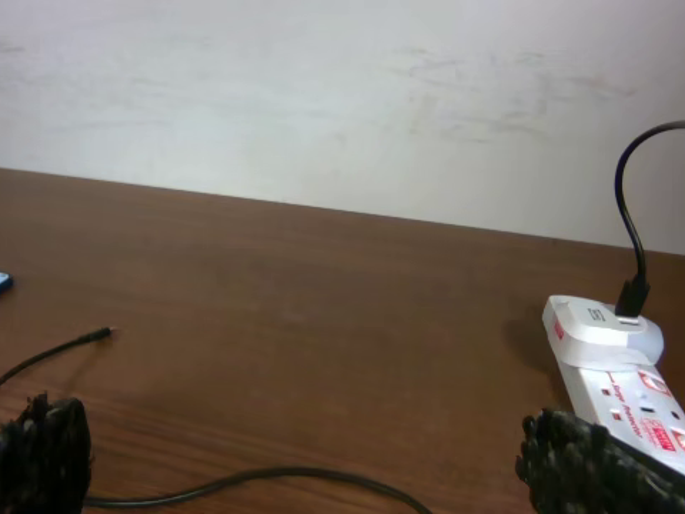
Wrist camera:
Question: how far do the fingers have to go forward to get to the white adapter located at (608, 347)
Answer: Around 19.7 cm to go.

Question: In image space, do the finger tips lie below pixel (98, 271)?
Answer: Yes.

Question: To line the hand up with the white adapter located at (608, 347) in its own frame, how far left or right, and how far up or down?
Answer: Move the gripper 20.6 cm right and 12.2 cm down.

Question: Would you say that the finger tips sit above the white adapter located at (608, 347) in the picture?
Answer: No.

